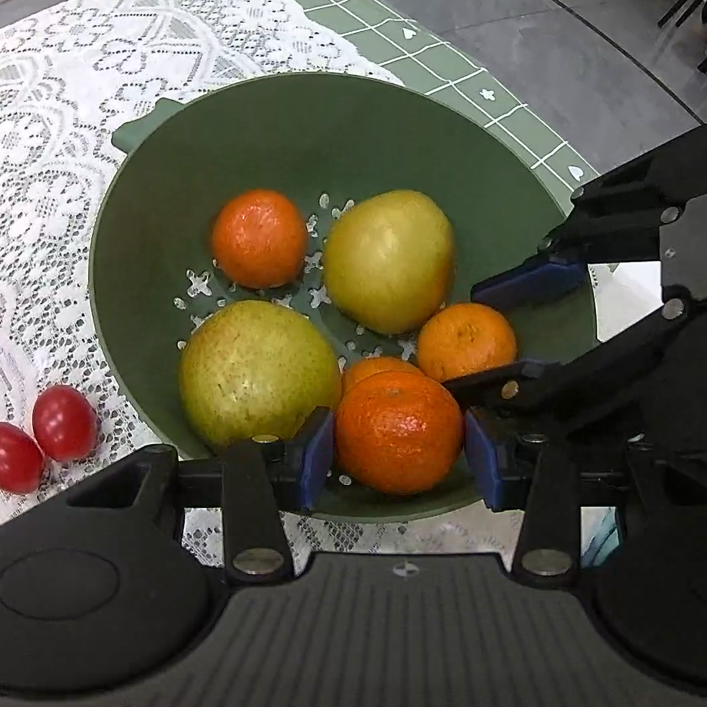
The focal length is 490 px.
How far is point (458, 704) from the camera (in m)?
0.037
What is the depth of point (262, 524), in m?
0.070
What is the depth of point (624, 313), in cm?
32.6
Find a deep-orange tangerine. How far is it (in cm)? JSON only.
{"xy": [399, 429], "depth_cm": 14.3}
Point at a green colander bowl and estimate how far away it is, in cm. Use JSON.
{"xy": [336, 127], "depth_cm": 23.4}
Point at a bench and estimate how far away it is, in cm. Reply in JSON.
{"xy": [7, 139], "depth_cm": 22.9}
